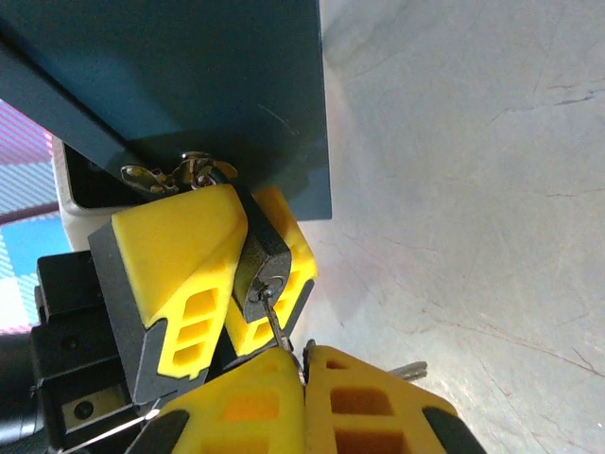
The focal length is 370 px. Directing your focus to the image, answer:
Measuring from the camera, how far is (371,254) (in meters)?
0.220

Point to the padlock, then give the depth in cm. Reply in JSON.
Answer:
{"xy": [257, 260], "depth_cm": 9.7}

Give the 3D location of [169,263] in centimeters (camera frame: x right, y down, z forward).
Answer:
(-3.3, 0.9, 9.5)

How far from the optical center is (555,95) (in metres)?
0.109

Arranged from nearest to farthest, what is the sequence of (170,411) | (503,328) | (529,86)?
(170,411) → (529,86) → (503,328)

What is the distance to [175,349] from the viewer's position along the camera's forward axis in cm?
10.9

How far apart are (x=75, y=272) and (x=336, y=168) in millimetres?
162

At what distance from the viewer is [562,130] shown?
109 mm

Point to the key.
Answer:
(275,322)

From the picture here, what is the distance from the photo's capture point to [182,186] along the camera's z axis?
0.121 metres

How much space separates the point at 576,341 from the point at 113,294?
0.143 m

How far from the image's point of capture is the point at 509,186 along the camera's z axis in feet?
0.420

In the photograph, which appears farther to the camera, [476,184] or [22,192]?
[22,192]

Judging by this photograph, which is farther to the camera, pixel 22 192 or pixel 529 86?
pixel 22 192

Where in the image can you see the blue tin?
(189, 76)

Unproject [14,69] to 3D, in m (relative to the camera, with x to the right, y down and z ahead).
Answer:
(-0.053, -0.030, 0.068)

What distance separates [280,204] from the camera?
0.109m

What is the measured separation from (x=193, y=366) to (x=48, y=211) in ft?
1.901

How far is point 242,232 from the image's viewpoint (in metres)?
0.096

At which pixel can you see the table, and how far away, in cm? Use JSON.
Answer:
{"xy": [473, 189], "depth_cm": 14.3}

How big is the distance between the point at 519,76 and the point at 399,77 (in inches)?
2.47
